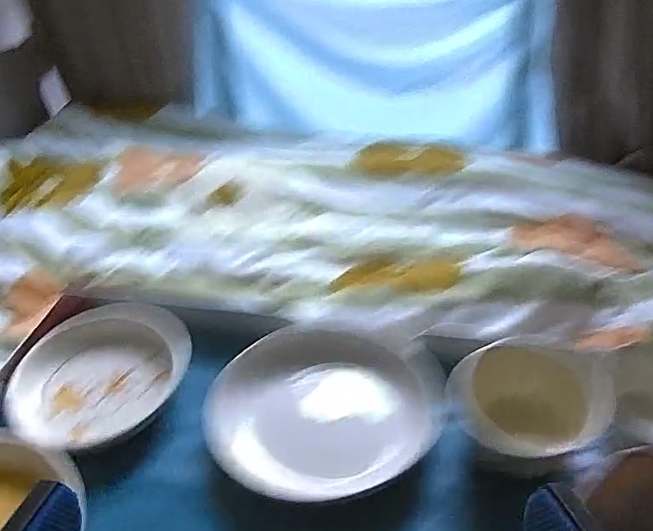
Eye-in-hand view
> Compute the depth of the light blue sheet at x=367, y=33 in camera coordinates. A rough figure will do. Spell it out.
one hundred thirty-three centimetres
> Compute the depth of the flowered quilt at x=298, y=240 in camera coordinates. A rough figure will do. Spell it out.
ninety centimetres
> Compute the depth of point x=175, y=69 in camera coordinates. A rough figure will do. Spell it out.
one hundred forty-one centimetres
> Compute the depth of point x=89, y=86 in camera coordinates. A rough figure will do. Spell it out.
one hundred forty-five centimetres
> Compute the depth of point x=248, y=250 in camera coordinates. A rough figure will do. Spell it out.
eighty-eight centimetres
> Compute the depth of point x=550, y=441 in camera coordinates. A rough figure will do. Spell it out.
thirty-three centimetres
